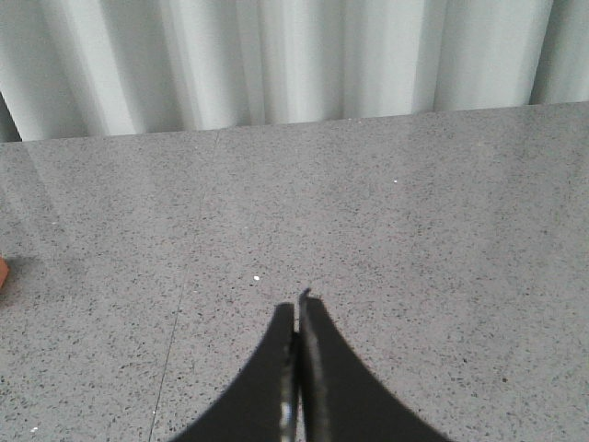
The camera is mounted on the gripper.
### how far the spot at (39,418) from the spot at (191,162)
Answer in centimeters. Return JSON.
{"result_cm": 33.6}

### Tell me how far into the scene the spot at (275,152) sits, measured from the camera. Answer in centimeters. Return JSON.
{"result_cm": 58.3}

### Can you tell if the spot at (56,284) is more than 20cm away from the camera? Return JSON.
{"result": true}

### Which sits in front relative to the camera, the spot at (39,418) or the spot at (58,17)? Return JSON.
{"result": "spot at (39,418)"}

